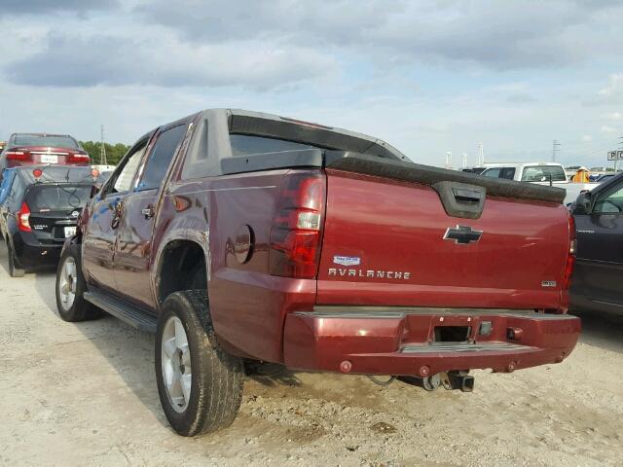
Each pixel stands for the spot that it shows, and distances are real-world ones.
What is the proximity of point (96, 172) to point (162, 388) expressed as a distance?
835 cm

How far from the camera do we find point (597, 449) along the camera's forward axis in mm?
3270

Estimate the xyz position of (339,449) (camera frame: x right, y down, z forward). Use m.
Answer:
(0.15, 1.19, 3.16)

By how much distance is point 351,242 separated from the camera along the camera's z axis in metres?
2.64

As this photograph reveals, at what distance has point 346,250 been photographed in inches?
104

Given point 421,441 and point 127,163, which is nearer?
point 421,441

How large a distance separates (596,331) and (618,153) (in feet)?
65.2

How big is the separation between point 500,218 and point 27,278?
7.50m

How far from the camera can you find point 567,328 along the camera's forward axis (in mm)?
3246

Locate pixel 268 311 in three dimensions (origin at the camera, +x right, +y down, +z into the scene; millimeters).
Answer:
(-197, 357, 2607)

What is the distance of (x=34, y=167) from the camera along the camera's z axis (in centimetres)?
908

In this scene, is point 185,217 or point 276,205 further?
point 185,217

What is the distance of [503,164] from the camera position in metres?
16.2

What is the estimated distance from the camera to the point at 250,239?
108 inches

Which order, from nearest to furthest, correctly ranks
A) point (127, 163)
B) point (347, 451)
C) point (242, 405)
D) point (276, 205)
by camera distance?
point (276, 205) < point (347, 451) < point (242, 405) < point (127, 163)

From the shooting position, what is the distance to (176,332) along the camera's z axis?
3385mm

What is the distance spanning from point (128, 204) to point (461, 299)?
2721mm

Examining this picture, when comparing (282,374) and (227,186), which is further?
(282,374)

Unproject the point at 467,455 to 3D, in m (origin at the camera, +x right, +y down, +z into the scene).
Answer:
(0.85, 1.21, 3.13)

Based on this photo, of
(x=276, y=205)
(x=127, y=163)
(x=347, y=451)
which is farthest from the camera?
(x=127, y=163)

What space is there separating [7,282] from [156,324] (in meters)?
5.41

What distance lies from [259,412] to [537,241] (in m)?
1.98

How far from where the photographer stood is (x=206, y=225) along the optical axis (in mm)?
3146
